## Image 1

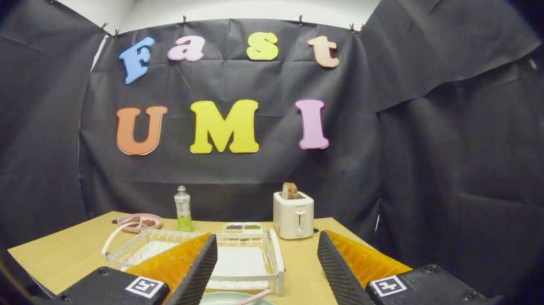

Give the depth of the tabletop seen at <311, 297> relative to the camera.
~327 millimetres
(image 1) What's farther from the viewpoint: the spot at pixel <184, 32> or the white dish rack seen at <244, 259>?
The spot at pixel <184, 32>
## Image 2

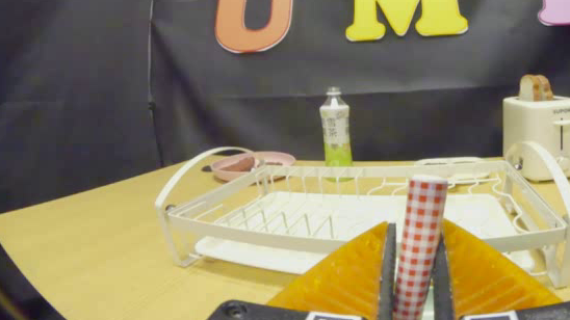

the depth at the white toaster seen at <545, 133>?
~441 millimetres
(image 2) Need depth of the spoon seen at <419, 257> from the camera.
~104 millimetres
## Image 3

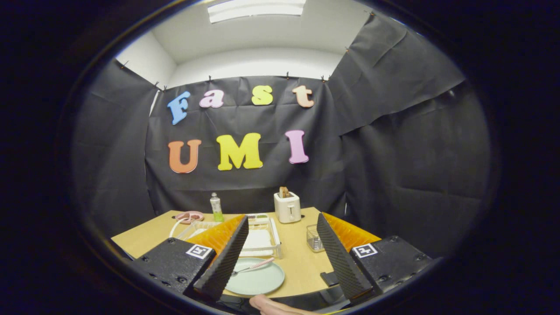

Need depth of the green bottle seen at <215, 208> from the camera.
~714 millimetres
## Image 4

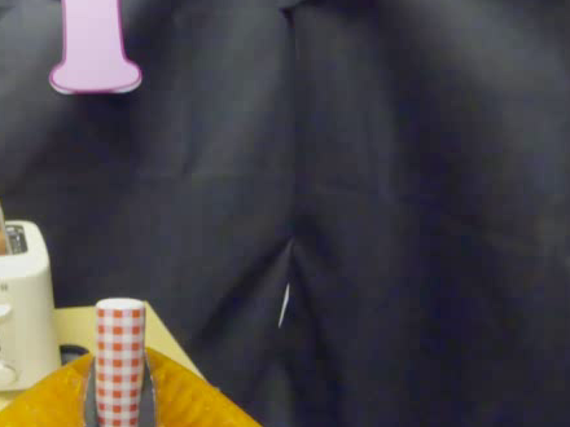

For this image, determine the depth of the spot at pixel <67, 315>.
~530 millimetres
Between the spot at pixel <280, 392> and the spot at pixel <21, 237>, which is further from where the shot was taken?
The spot at pixel <280, 392>
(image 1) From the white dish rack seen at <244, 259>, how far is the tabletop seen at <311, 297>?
~246 millimetres
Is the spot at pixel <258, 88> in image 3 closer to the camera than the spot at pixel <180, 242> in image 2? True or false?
False
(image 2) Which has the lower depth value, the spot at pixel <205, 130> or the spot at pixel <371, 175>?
The spot at pixel <371, 175>
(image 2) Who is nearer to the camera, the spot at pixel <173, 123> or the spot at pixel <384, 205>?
The spot at pixel <384, 205>
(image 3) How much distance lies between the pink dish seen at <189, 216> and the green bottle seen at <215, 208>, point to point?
~252 millimetres
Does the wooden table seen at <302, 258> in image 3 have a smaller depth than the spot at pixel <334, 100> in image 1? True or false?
True
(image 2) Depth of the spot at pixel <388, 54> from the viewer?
~830 millimetres
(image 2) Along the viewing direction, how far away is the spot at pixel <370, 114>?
~882 millimetres
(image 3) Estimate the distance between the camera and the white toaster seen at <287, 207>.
~722 millimetres
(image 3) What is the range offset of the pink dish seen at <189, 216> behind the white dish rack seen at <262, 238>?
~190 millimetres
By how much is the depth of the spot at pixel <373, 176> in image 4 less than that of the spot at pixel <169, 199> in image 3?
148 millimetres
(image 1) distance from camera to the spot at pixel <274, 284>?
~356 millimetres
